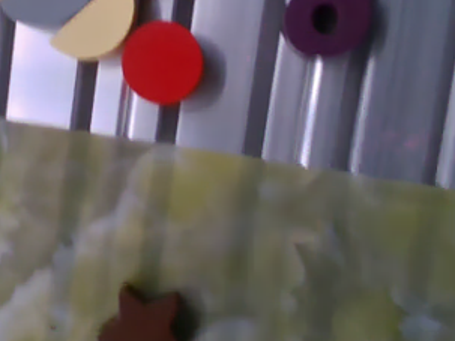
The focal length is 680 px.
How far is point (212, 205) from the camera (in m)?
0.307
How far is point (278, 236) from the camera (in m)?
0.306
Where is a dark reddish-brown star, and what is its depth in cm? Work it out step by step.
Position in the image: (137, 331)
Opposite edges: (99, 333), (171, 329)
Span in pixels = √((171 - 99)² + (333 - 329)²) = 72 px
Real span ≈ 3.2 cm
Distance = focal length · real span / span in pixels = 680 · 3.2 / 72 = 30.2 cm
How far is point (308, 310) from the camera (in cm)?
30.8
